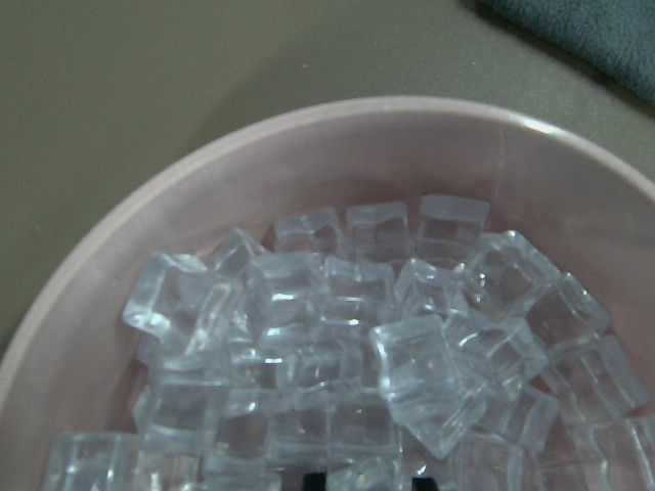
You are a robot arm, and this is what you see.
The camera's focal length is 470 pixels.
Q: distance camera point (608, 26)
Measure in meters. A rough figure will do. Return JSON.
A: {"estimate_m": 0.21}
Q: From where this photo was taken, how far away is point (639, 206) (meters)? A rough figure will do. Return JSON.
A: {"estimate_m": 0.12}
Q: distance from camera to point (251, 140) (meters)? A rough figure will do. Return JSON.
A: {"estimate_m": 0.11}
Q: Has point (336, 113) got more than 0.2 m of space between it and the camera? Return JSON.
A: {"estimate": false}
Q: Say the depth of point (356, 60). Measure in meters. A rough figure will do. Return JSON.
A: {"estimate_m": 0.21}
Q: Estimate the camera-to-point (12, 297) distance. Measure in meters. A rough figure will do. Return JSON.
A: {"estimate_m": 0.20}
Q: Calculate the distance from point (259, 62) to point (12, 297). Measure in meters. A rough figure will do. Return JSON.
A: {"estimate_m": 0.14}
